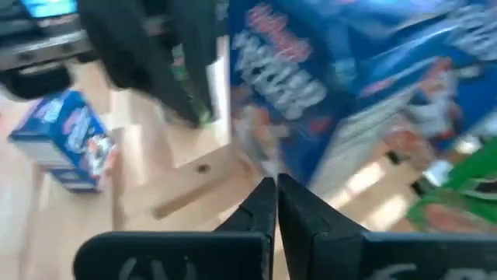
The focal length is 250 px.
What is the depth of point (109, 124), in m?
0.411
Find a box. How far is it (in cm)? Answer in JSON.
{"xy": [60, 135], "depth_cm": 25.8}
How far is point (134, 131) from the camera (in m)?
0.405
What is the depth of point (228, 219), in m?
0.066
